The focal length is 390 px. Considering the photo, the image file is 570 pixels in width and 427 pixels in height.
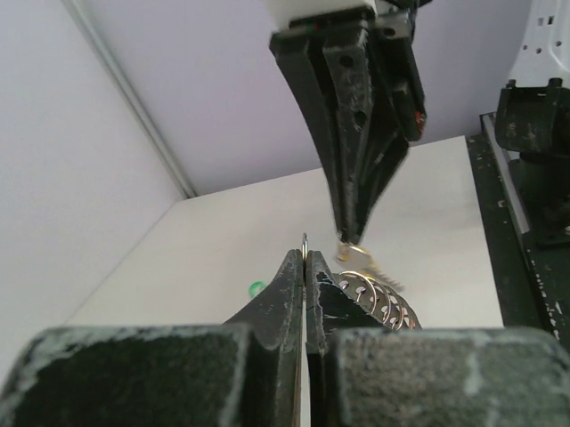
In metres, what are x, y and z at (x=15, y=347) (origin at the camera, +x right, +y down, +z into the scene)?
(-0.414, 0.207, 0.613)

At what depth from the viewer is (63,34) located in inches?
31.09

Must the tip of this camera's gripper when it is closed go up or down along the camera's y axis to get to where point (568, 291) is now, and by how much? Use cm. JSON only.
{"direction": "down", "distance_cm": 5.6}

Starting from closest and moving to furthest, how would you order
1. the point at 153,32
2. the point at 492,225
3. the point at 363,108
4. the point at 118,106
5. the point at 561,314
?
1. the point at 363,108
2. the point at 561,314
3. the point at 492,225
4. the point at 153,32
5. the point at 118,106

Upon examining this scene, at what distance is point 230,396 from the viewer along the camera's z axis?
0.103 feet

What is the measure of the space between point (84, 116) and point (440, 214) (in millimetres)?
709

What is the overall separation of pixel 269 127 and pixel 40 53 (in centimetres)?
45.0

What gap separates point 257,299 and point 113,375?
6.5cm

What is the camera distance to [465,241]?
467 mm

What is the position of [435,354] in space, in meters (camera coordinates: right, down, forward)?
(0.013, 0.012, 0.032)

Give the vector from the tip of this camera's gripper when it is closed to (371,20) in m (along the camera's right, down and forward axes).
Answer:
(0.038, -0.120, 0.049)

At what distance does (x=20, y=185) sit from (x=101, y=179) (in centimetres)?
16.0

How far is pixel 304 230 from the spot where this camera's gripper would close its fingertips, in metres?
0.49

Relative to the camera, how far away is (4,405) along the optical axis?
32mm

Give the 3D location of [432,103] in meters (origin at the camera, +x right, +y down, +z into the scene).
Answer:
(0.292, -0.217, 0.740)

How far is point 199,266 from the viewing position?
679 millimetres

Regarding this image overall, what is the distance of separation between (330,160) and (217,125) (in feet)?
2.35

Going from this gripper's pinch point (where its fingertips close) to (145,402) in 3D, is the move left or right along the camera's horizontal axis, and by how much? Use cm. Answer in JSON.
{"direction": "left", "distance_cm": 1.9}

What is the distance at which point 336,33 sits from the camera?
0.20 m

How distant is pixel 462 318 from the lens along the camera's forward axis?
377 mm

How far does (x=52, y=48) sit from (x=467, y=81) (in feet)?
2.60

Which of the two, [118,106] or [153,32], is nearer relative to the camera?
[153,32]

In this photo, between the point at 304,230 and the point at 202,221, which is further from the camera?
the point at 202,221

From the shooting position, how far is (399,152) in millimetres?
255

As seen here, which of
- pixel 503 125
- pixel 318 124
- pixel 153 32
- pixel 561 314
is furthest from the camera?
pixel 153 32

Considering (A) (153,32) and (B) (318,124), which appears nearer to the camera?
(B) (318,124)

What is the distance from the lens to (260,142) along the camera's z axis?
0.90 meters
